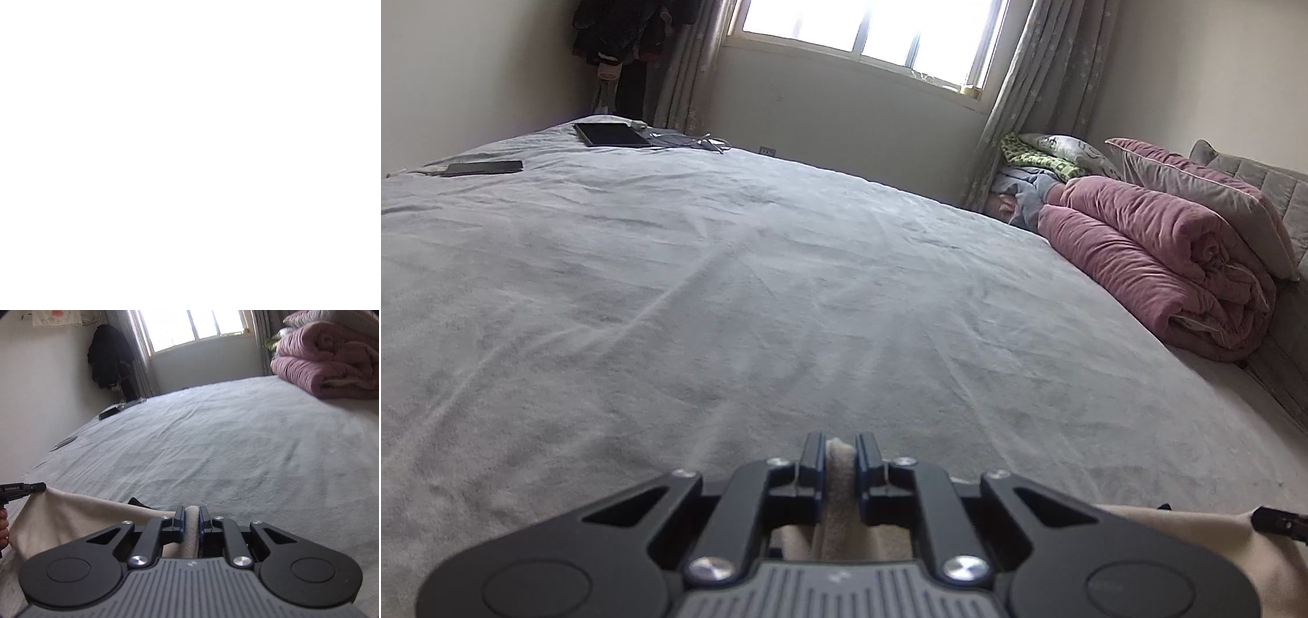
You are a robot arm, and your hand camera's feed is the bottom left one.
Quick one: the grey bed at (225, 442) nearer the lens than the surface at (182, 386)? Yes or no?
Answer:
Yes.
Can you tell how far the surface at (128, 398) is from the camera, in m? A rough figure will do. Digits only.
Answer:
2.31
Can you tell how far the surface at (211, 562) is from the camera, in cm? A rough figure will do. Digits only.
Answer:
6
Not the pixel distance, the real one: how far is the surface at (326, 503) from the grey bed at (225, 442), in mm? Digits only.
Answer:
233
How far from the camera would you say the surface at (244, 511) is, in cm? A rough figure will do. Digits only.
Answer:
20
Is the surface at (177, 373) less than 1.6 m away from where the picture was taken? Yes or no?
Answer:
No.
